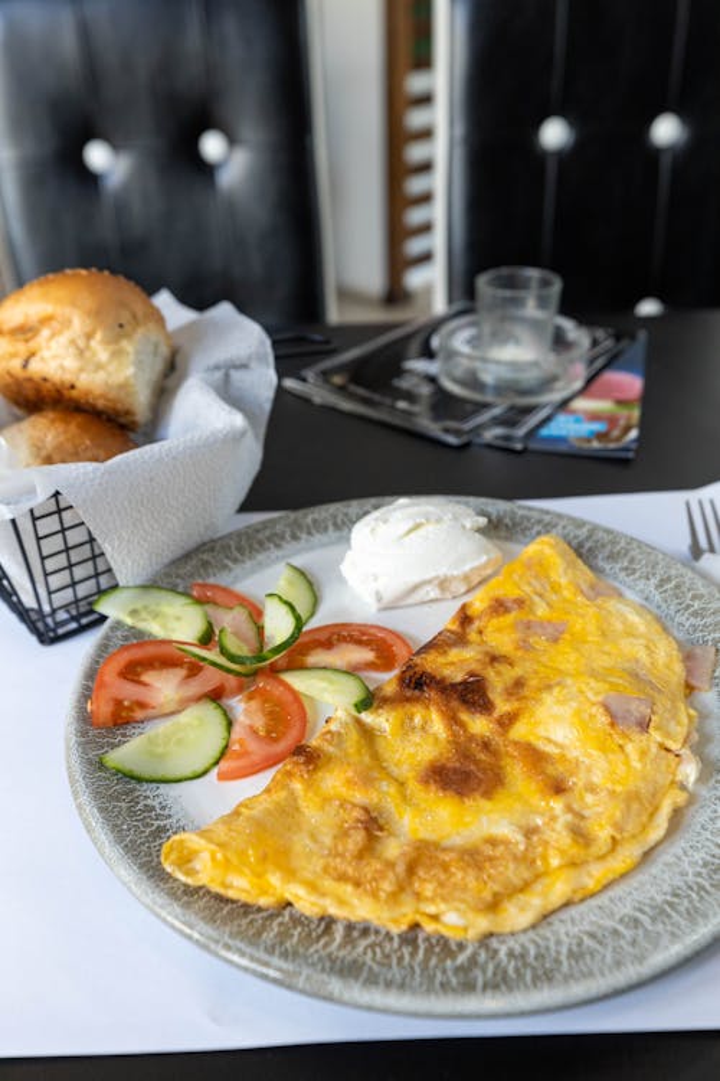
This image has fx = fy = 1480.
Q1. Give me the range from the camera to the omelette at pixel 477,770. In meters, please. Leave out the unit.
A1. 0.564

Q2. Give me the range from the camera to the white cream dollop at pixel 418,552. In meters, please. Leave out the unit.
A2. 0.672

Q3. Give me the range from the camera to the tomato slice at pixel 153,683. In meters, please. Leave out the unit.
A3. 0.619

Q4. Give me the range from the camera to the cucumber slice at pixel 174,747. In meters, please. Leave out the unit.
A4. 0.586

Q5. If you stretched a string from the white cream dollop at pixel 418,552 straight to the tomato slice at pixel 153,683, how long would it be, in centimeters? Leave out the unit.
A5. 13.6

